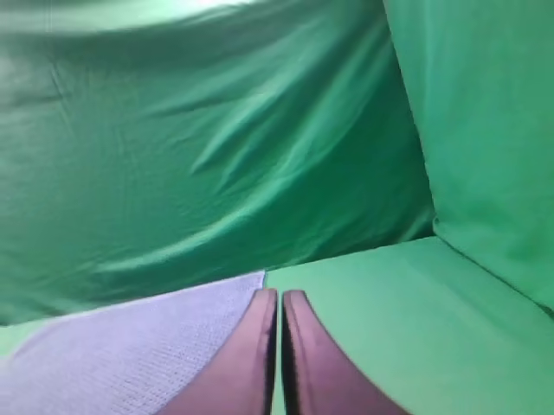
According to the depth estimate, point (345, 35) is 0.492 metres from the camera.
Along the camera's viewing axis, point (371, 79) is 0.513 metres out.
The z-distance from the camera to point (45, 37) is 0.462 metres.
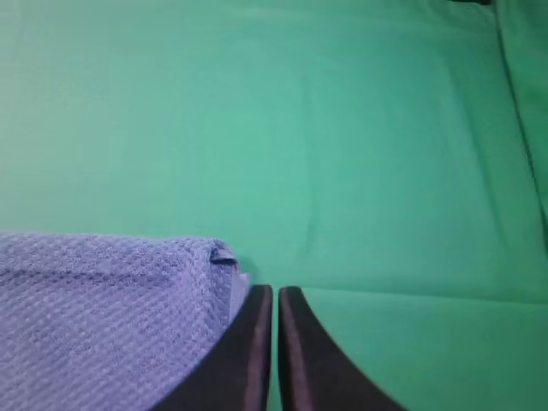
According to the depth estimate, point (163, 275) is 0.440 metres from the camera.
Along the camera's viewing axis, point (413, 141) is 0.551 metres out.
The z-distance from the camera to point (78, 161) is 0.479 metres.
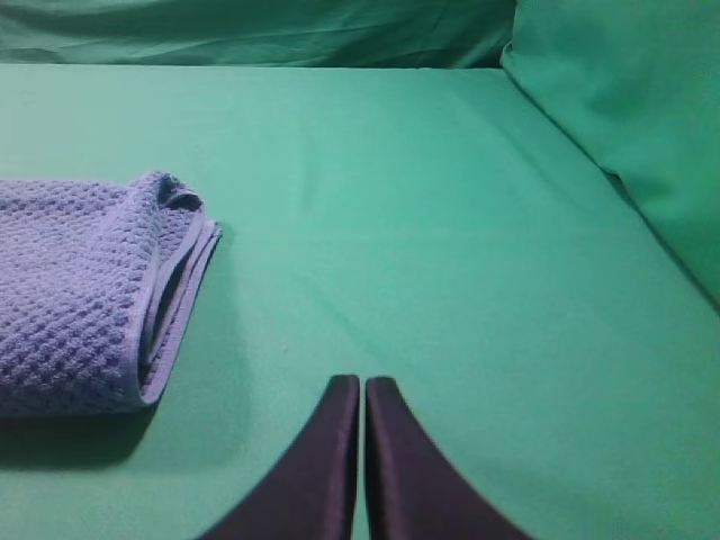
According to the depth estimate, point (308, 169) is 0.489 metres from the camera.
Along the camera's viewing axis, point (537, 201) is 0.464 metres out.
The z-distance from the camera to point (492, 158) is 0.513 metres.
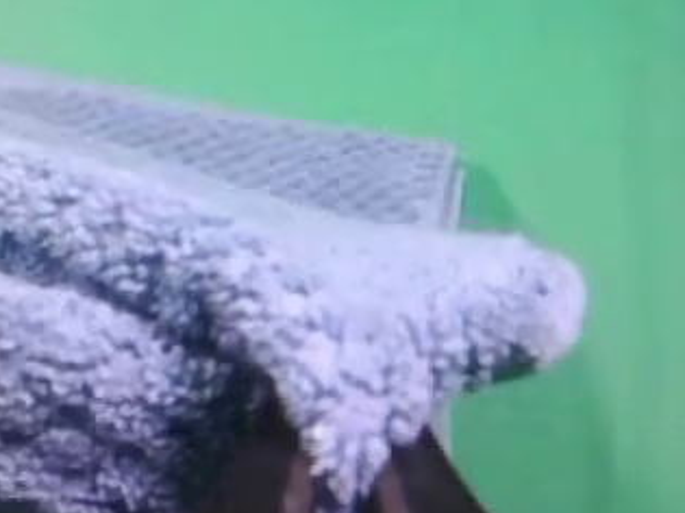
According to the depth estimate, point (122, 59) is 0.500 metres from the camera.
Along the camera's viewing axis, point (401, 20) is 0.516 metres out.
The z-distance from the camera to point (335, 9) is 0.515 metres.
